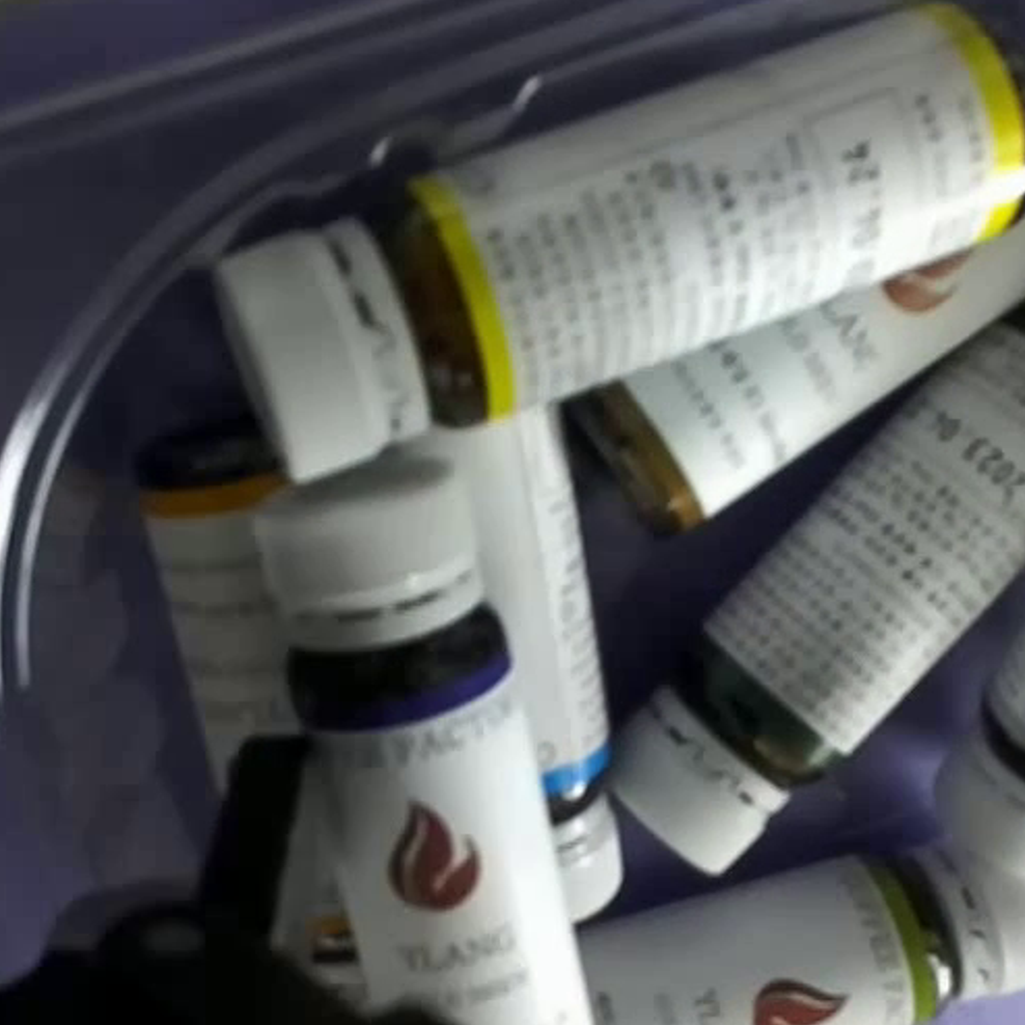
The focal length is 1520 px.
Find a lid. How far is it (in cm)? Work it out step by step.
Location: (314, 314)
Edge pixels: (282, 234), (366, 458)
Size in pixels = sqrt((366 - 282)**2 + (458 - 234)**2) = 239 px
True size ~ 2.1 cm
Distance from the camera = focal length * true size / size in pixels = 1520 * 2.1 / 239 = 13.4 cm
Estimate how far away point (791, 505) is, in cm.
19.0
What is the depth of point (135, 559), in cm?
18.5
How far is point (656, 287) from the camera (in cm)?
13.7
